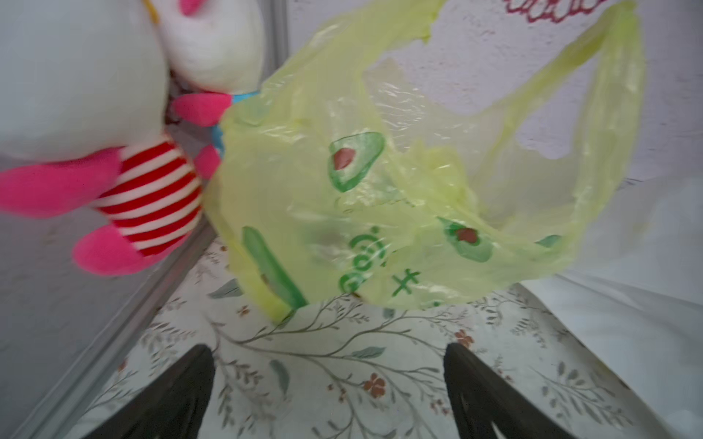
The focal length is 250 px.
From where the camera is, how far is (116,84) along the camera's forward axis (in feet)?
0.43

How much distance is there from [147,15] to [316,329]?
237mm

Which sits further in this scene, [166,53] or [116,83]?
[166,53]

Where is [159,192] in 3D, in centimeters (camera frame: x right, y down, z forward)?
(-11.7, -1.6, 16.6)

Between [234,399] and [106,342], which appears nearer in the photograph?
[234,399]

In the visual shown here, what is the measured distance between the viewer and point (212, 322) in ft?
0.68

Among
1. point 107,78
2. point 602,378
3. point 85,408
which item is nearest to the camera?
point 107,78

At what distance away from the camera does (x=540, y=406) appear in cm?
17.7

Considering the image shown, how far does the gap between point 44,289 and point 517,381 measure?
0.37m

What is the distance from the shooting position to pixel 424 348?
0.655 ft

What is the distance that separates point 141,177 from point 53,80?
62 millimetres

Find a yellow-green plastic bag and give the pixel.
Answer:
[379,191]

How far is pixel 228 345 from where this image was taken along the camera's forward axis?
0.20 m

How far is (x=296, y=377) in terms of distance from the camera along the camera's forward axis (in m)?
0.18

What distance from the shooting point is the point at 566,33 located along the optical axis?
1.093 feet

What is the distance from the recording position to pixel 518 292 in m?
0.23

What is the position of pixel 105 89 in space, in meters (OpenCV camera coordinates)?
(-0.117, -0.062, 0.125)

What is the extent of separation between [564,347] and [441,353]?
0.10 meters
